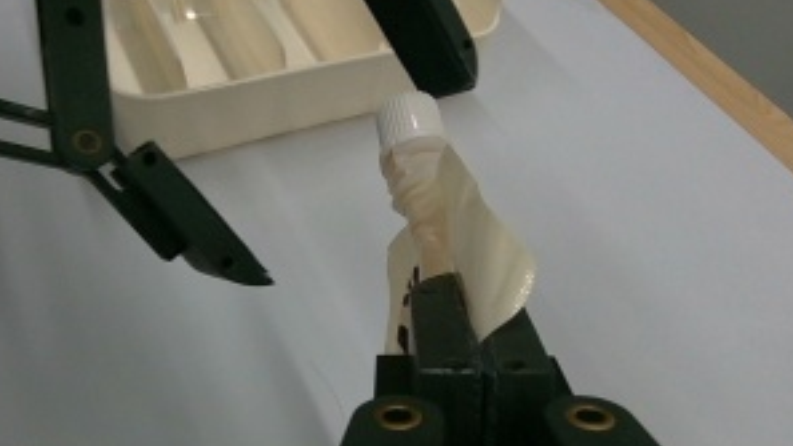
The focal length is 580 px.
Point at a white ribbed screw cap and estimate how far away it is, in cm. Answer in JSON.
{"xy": [409, 121], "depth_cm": 13.7}
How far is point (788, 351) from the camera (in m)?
0.294
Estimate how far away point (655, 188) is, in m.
0.351
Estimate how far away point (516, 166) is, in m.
0.345
